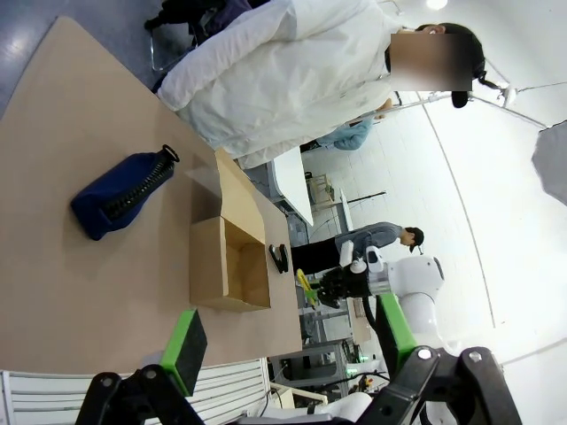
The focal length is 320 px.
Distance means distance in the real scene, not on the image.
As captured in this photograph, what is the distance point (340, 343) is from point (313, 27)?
2.394 meters

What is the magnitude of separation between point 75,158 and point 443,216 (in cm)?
445.2

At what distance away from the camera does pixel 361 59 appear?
0.746 metres

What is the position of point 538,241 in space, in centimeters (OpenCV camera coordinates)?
(336.9, 31.6, 337.5)

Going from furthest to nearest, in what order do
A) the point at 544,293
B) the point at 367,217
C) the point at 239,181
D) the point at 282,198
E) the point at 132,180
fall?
the point at 367,217 > the point at 544,293 > the point at 282,198 > the point at 239,181 > the point at 132,180

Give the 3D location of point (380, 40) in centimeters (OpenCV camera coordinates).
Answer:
(24.3, -46.0, 72.4)

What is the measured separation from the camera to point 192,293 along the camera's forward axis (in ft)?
2.124

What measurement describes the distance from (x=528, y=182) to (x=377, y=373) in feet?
11.142

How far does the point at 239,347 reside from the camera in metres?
0.780

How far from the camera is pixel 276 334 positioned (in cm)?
102.1

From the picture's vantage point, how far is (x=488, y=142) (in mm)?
4029

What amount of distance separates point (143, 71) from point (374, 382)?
3321 millimetres

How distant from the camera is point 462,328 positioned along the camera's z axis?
3.560 meters

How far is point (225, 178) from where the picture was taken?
2.505 feet

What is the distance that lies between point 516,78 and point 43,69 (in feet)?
17.285

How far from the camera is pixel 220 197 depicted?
0.883 m

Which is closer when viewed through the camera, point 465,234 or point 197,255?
point 197,255

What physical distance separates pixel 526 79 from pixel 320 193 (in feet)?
11.916

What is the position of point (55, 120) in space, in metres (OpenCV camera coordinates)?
(-0.360, -0.151, 0.394)

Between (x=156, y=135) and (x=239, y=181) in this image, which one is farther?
(x=239, y=181)

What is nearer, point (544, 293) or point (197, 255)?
point (197, 255)

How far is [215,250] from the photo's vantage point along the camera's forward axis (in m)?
0.659

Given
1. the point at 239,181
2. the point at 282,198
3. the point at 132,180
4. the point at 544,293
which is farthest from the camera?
the point at 544,293
